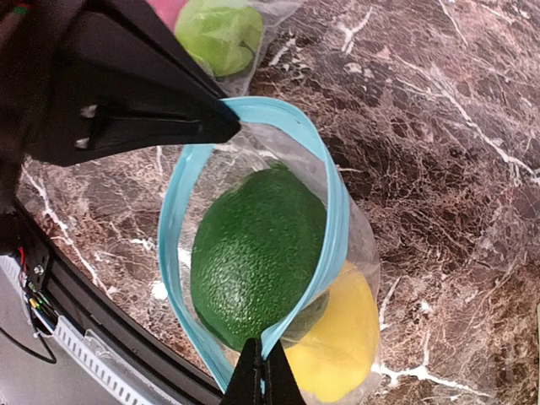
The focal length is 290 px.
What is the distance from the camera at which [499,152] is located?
0.670 feet

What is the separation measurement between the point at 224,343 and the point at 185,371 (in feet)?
0.646

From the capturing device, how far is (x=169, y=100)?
0.092m

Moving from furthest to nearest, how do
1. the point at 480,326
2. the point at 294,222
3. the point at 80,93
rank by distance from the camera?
1. the point at 480,326
2. the point at 294,222
3. the point at 80,93

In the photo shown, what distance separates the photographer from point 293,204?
0.115m

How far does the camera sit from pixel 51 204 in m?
0.315

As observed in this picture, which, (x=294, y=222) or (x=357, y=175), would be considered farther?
(x=357, y=175)

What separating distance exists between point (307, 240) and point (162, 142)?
7.2 cm

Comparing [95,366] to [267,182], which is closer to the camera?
[267,182]

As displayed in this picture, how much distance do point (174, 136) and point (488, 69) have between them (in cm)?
30.1

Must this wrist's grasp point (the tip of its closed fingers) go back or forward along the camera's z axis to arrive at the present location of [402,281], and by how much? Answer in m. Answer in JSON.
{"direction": "forward", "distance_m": 0.127}

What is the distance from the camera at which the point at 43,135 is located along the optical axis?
75mm

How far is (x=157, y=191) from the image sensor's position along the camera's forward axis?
27.6cm

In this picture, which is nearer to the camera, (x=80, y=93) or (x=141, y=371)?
(x=80, y=93)

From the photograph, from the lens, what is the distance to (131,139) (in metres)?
0.109

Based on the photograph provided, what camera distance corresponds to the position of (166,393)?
0.859 feet

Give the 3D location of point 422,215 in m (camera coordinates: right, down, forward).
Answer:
(0.136, 0.011, 0.220)

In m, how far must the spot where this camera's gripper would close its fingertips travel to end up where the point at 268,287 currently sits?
0.023

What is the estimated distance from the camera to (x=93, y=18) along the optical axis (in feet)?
0.194

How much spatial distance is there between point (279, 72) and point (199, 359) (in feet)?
0.958

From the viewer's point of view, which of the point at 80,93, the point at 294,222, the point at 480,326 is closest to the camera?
the point at 80,93

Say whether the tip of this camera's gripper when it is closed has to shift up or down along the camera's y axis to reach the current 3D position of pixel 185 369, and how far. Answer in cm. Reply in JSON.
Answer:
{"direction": "down", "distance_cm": 12.1}

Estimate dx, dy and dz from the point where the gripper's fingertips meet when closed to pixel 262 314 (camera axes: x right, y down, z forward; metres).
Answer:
(0.000, -0.011, 0.007)

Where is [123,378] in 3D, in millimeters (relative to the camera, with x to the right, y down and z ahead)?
(-165, 209, 274)

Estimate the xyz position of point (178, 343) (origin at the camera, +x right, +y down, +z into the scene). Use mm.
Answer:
(-85, 143, 262)

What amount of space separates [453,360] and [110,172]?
40.4 centimetres

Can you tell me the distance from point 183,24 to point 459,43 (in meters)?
0.267
